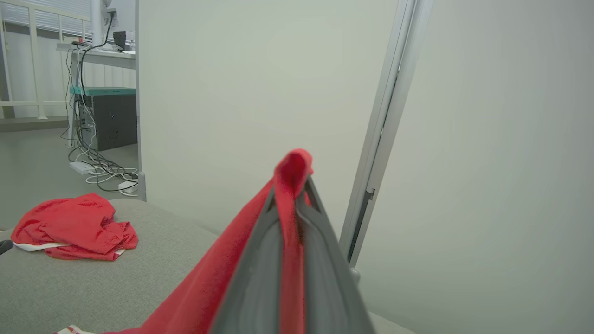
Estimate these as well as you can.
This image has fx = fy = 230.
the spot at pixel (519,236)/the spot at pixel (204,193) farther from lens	The spot at pixel (204,193).
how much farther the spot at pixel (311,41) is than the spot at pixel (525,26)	19.6 centimetres.
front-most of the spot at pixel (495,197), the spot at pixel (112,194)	The spot at pixel (495,197).
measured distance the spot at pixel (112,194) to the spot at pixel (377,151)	142.1 centimetres.
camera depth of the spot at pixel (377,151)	57.9 centimetres.
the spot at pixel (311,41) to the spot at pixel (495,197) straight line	57.0 centimetres.
